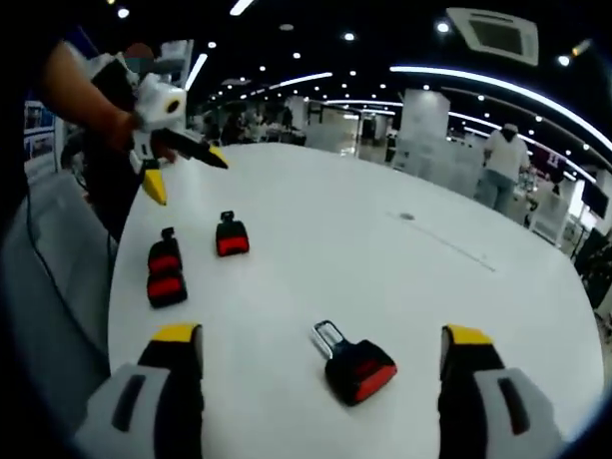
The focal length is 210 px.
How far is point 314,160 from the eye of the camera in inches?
42.28

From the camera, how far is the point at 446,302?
241mm

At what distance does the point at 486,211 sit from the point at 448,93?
194.56 inches

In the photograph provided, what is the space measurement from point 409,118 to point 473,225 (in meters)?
4.769

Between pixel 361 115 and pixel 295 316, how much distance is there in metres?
6.156

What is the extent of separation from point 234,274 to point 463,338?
26.3 centimetres

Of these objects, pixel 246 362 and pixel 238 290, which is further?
pixel 238 290

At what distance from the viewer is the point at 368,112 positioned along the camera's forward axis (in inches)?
205.07

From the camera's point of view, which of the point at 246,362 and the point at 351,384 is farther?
the point at 246,362

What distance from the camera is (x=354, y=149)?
532.4 cm

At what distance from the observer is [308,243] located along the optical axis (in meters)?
0.353

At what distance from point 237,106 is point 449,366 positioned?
244.91 inches

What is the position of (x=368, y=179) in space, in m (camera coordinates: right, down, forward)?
(0.251, -0.204, 0.810)

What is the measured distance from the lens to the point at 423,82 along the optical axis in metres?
3.534

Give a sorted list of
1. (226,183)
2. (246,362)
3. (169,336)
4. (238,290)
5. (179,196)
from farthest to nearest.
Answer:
1. (226,183)
2. (179,196)
3. (238,290)
4. (246,362)
5. (169,336)

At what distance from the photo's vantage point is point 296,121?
554.0 centimetres

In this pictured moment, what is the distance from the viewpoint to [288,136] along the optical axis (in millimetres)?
5221

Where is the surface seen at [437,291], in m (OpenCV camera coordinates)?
(0.196, 0.092, 0.262)

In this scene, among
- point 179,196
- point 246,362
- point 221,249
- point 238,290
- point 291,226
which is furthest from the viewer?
point 179,196

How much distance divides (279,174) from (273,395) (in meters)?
0.711

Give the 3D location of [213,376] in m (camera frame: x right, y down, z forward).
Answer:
(-0.085, 0.130, 0.142)

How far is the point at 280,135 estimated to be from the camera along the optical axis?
17.126 feet

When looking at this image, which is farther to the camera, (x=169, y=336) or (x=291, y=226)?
(x=291, y=226)
